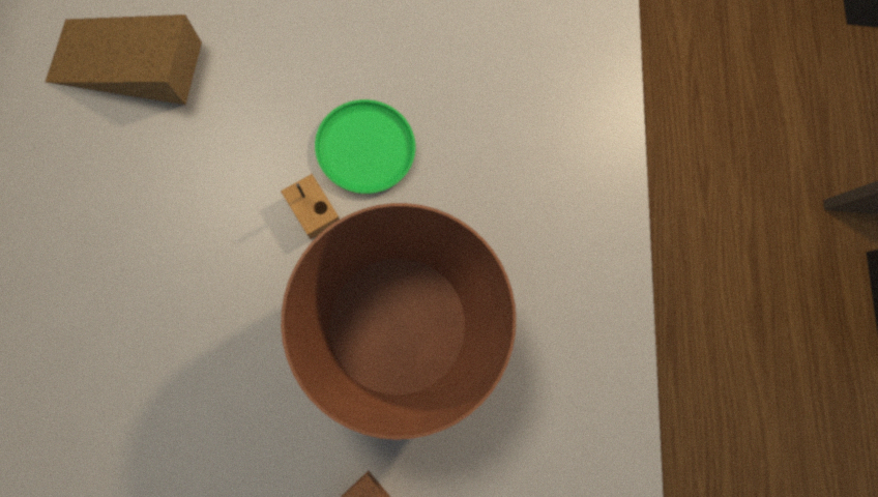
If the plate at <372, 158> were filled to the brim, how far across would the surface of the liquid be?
Approximately 13.3 centimetres.
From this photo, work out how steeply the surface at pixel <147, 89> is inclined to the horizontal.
Approximately 90 degrees.
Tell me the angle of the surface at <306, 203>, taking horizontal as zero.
Approximately 1 degree.
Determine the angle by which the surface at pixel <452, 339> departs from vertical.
Approximately 90 degrees.
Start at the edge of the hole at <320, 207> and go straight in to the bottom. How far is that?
Approximately 2.4 centimetres.
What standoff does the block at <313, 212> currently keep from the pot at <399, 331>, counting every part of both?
Approximately 6.0 centimetres.
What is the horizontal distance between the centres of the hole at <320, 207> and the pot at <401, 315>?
Approximately 18.4 centimetres.
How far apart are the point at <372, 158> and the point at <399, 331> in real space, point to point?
Approximately 24.5 centimetres.
